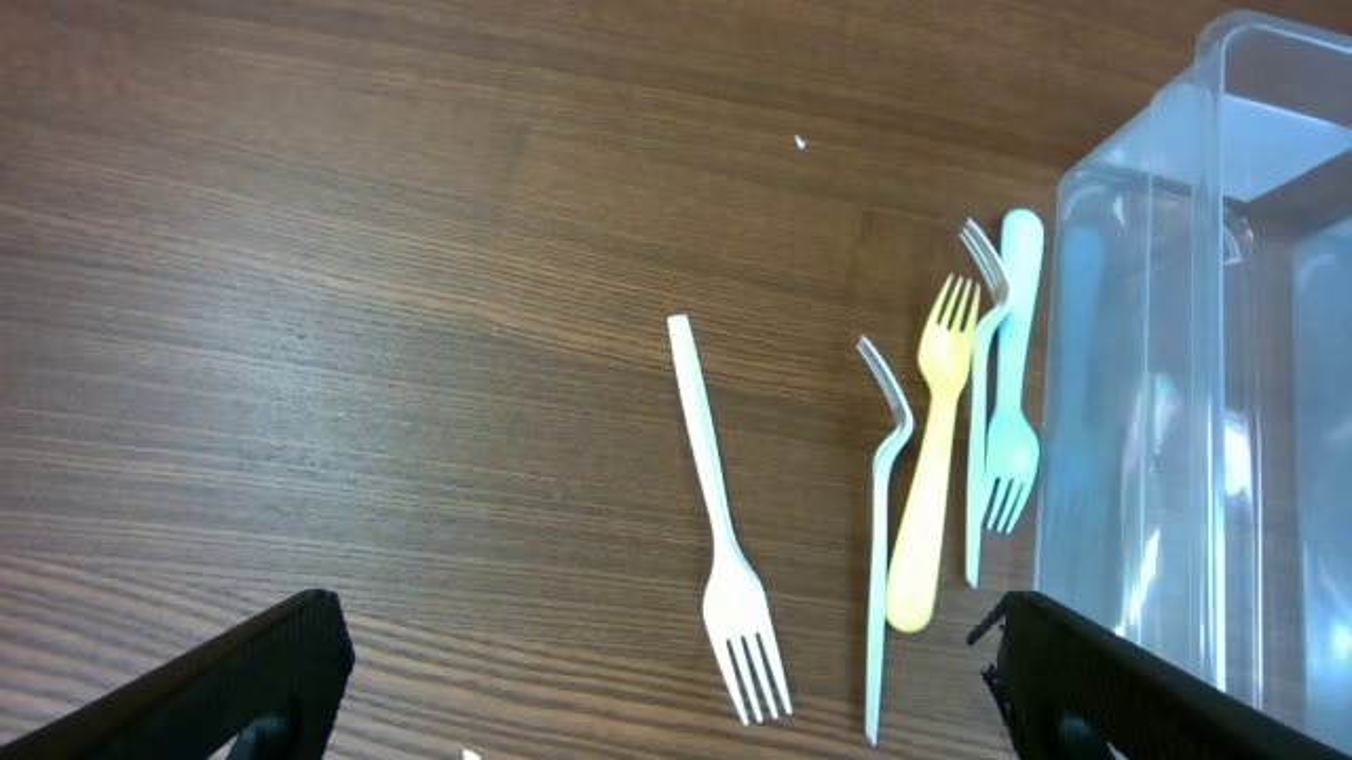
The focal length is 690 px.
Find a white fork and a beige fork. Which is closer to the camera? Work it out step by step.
White fork: at (740, 625), depth ≈ 27.8 cm
Beige fork: at (951, 328), depth ≈ 32.0 cm
Comparison: 27.8 < 32.0
Answer: white fork
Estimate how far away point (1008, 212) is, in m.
0.34
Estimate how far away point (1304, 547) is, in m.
0.33
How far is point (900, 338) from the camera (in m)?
0.32
